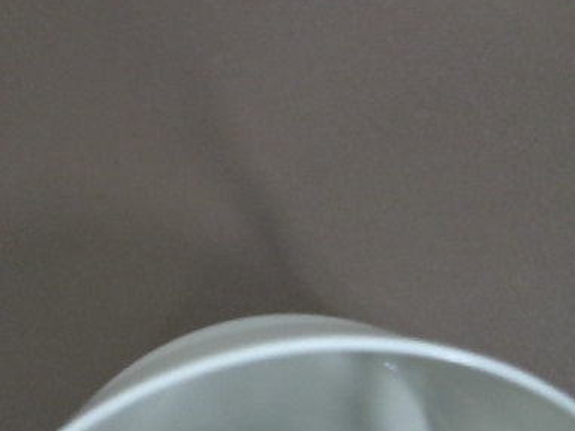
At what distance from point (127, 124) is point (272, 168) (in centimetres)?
3.3

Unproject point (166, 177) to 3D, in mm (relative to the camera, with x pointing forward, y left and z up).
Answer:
(154, 27, 8)

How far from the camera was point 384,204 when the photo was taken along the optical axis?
0.159 metres

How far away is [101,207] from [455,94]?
8.2cm

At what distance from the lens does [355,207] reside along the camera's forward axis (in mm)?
158

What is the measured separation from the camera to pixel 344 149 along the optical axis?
6.23 inches

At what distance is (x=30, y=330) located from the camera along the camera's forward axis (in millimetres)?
150

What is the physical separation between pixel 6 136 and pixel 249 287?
0.204 ft

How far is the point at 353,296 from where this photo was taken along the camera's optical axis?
158 mm

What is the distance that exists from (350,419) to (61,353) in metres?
0.066

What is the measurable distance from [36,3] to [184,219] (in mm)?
56

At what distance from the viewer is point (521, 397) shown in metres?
0.148

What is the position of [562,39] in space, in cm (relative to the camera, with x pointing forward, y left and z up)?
(16.4, -6.1, 3.9)

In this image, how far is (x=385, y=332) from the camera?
0.152 metres

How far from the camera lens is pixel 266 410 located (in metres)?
0.152

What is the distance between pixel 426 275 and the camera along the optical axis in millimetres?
159

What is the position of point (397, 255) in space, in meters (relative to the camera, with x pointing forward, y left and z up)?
(0.159, -0.025, -0.009)

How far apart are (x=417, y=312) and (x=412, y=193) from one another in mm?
27
